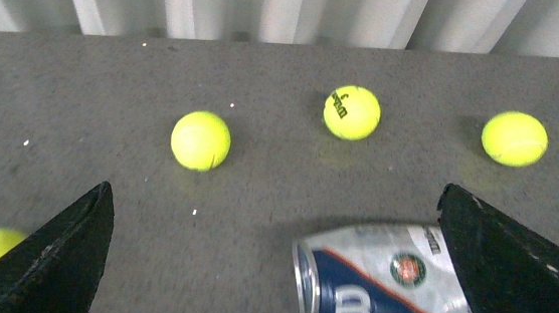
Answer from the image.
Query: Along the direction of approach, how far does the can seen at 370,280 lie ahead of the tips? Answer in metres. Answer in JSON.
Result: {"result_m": 0.133}
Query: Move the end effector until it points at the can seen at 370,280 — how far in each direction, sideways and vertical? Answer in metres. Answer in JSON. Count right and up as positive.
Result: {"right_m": 0.098, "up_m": -0.203}
